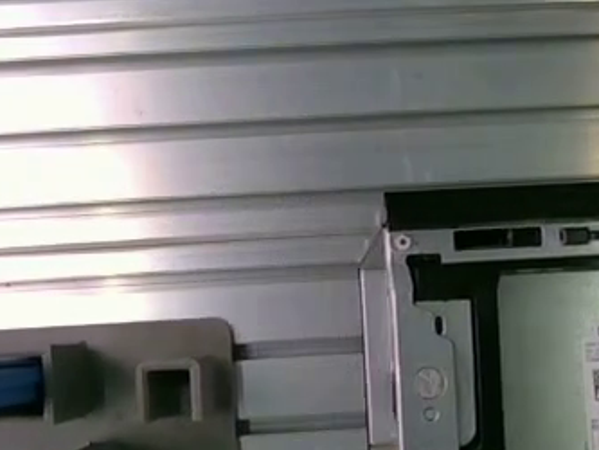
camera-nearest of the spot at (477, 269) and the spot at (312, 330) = The spot at (477, 269)
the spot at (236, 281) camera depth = 38 cm
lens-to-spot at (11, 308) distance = 38 cm
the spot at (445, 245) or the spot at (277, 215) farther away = The spot at (277, 215)
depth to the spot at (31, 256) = 38 cm
